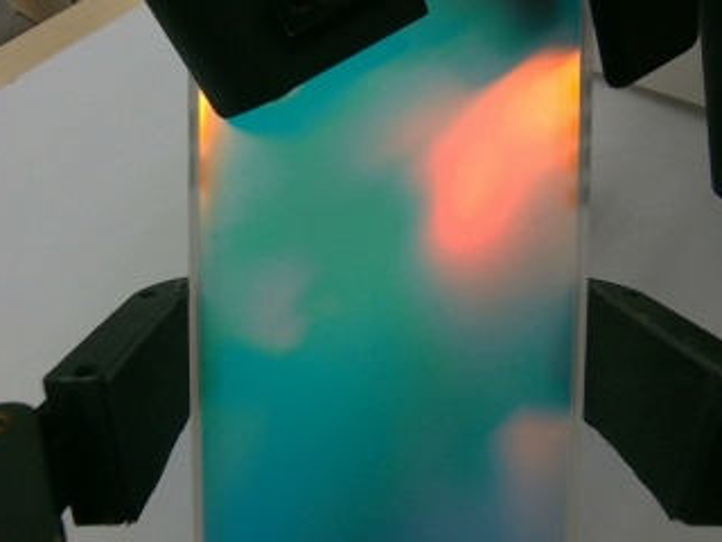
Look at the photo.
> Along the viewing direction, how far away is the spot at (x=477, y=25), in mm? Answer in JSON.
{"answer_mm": 75}
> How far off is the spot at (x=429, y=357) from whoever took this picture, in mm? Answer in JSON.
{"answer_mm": 79}
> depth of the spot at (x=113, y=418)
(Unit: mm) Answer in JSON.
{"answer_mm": 65}
